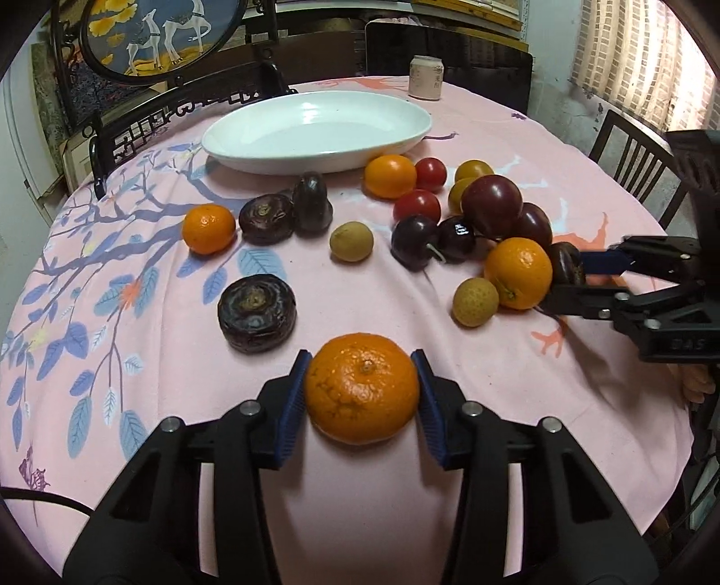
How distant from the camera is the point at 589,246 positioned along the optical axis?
18.4 centimetres

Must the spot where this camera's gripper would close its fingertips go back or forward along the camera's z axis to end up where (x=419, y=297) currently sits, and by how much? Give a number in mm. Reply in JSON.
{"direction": "forward", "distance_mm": 22}

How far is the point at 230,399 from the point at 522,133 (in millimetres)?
492

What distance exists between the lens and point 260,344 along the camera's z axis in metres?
0.124

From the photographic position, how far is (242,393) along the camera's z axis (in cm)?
11.7

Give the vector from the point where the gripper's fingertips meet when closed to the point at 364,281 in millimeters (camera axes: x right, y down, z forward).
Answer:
(3, -37, 30)

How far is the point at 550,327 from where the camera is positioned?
0.439 feet

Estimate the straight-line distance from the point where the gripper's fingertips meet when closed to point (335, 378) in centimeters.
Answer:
4.1

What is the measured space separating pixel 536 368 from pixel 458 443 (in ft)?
0.274

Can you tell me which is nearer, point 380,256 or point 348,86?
point 380,256

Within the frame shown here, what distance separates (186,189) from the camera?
0.756ft

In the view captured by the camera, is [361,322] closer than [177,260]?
Yes

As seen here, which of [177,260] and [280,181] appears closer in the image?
[177,260]

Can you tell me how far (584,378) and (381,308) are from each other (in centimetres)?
12.9

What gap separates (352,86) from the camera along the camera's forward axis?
0.492 meters

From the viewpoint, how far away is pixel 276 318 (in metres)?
0.127

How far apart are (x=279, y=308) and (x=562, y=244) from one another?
0.171 meters

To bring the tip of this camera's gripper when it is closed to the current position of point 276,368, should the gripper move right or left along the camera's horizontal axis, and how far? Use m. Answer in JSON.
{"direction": "left", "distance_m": 0.040}

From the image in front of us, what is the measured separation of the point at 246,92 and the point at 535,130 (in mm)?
539

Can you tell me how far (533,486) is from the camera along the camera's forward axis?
0.163ft

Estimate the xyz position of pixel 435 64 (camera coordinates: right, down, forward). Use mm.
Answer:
(139, -409, 377)

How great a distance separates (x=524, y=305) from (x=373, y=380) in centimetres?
9.6

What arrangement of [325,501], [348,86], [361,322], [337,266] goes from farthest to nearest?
[348,86] → [337,266] → [361,322] → [325,501]

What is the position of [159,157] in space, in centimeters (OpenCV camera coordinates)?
(-29.6, -18.9, 29.6)

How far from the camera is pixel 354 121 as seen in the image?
12.75 inches

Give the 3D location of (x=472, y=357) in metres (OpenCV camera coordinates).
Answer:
(0.055, 0.036, 0.125)

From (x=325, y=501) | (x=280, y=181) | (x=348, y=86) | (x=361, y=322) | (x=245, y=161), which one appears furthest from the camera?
(x=348, y=86)
